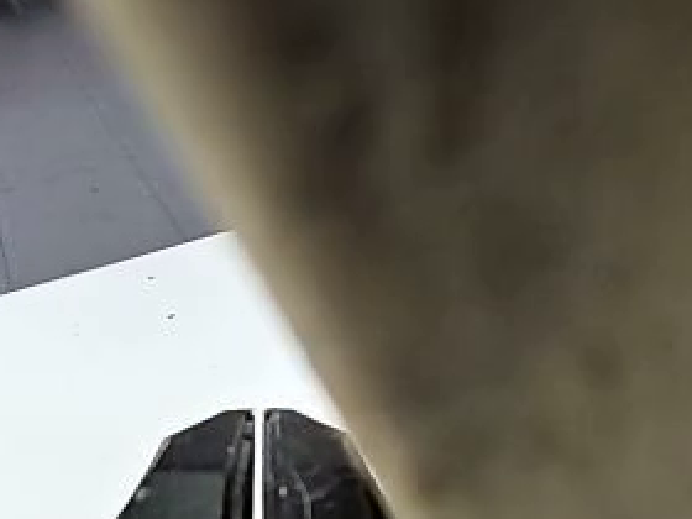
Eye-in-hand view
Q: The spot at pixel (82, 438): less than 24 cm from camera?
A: No
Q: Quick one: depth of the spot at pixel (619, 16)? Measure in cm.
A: ~3.6 cm
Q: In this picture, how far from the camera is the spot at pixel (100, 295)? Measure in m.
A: ~0.431 m
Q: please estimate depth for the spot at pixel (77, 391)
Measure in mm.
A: ~354 mm
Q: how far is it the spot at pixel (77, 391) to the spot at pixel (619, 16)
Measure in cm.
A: ~35.7 cm
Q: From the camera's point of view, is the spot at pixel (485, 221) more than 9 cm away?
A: No
